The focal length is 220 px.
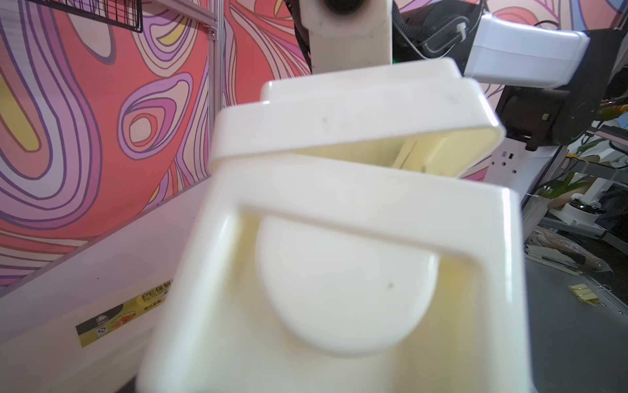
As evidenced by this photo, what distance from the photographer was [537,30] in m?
0.247

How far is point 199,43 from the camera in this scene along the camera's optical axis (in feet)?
2.094

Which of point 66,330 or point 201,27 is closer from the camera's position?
point 66,330

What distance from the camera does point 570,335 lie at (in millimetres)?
470

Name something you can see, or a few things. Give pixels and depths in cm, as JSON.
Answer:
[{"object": "yellow-and-black label", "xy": [112, 319], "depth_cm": 26.4}]

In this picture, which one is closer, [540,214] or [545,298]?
[545,298]

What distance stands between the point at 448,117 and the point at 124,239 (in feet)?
1.994

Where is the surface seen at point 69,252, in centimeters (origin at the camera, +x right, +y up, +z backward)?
(-48.3, -11.0, -42.9)

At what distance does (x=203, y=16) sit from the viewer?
60.5 centimetres

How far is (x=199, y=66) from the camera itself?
2.162 feet

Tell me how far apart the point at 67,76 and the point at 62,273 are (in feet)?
1.044

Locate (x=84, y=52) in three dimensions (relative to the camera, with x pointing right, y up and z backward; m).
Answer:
(-0.416, 0.237, -0.395)

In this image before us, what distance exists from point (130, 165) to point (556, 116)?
2.587 feet

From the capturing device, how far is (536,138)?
295 millimetres

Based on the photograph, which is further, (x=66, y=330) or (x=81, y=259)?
(x=81, y=259)

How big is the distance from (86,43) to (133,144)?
19.1cm

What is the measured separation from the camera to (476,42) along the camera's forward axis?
9.18 inches

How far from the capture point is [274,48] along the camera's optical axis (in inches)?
26.07
